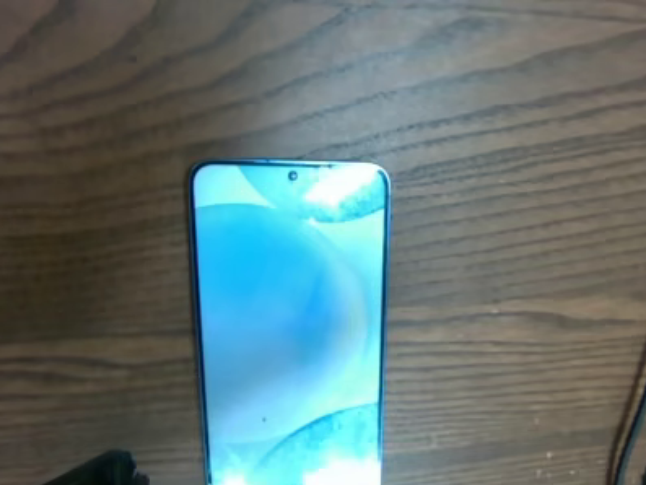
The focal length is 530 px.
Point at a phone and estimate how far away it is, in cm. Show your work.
Location: (290, 217)
Edges: (196, 344), (383, 344)
Size in pixels = 383 - 196 = 187 px
Physical size: about 7.5 cm
Depth = focal length * physical size / size in pixels = 530 * 7.5 / 187 = 21.3 cm
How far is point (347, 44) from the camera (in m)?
0.199
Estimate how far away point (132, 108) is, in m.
0.187
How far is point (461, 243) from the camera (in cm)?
23.1
